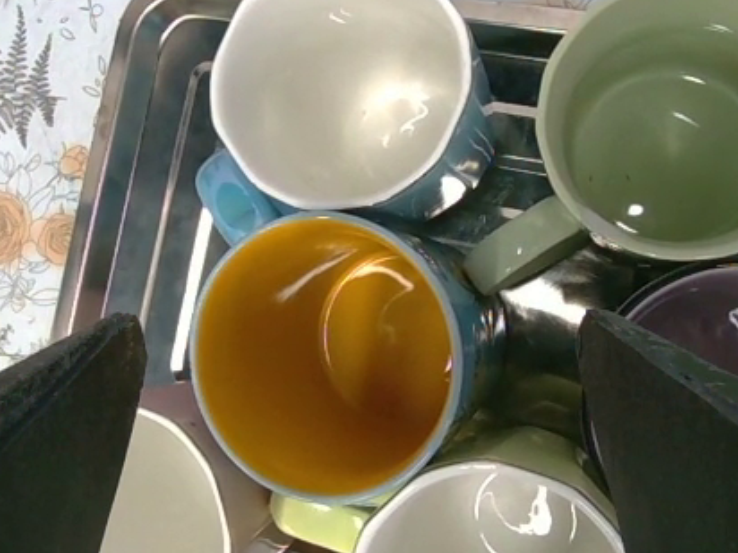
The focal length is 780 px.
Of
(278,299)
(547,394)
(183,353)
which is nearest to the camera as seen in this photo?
(278,299)

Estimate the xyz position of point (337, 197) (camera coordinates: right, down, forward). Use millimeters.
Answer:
(-9, -24, 233)

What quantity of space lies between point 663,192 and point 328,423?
159mm

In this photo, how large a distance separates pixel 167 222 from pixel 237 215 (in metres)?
0.14

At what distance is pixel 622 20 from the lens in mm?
246

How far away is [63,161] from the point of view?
39.5 cm

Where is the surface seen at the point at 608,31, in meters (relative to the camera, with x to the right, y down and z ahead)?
(0.078, -0.080, 0.249)

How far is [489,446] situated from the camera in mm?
233

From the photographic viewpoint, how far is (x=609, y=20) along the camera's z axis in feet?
0.79

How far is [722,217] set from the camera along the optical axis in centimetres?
29.7

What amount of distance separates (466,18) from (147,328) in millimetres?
208

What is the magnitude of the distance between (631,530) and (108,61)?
0.35 metres

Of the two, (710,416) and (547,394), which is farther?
(547,394)

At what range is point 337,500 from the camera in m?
0.23

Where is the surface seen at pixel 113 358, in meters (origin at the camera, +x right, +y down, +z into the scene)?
(-0.044, 0.014, 0.133)

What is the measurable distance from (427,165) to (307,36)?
0.06 m

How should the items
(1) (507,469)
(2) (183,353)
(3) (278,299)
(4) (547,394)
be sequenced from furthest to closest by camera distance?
1. (2) (183,353)
2. (4) (547,394)
3. (3) (278,299)
4. (1) (507,469)

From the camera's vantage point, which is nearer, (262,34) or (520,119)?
(262,34)

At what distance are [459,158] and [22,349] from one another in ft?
0.88

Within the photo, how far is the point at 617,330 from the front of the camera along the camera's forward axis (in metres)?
0.13

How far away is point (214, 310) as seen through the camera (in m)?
0.24

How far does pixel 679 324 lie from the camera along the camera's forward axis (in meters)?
0.29
